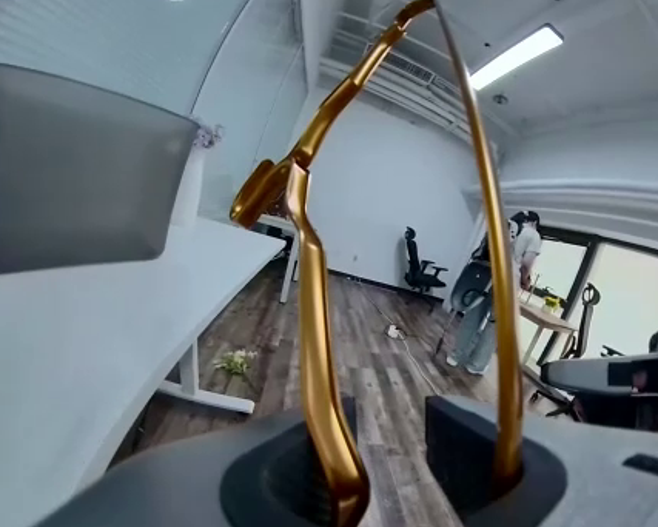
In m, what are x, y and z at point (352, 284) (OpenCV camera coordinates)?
(0.338, 0.309, 3.487)

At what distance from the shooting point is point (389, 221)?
11.539 ft

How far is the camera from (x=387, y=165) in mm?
3358

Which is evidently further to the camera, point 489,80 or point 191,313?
point 489,80

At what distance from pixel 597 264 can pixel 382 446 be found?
2939mm

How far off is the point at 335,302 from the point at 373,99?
304.2cm

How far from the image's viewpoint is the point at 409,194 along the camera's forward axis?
345.9 cm

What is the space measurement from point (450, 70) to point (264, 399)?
384.7cm

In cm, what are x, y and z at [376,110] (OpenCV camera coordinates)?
(61.3, -234.5, 319.3)

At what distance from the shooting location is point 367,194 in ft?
11.20

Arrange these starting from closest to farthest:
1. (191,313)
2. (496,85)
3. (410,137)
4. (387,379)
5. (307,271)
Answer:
(307,271)
(191,313)
(387,379)
(496,85)
(410,137)

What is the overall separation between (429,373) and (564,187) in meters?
2.37

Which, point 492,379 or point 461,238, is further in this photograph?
point 461,238

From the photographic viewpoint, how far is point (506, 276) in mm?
58

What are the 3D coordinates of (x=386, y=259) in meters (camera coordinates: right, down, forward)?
(0.895, -0.070, 3.630)

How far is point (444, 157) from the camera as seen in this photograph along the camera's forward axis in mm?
3375

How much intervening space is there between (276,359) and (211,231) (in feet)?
3.24

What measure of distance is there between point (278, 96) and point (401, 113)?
7.157 ft

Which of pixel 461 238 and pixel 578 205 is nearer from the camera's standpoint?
pixel 578 205

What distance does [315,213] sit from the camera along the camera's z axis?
11.156 feet

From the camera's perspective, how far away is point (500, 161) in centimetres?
307.5

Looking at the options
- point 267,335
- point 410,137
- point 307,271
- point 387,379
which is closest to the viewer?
point 307,271

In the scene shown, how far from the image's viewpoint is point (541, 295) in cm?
219.1
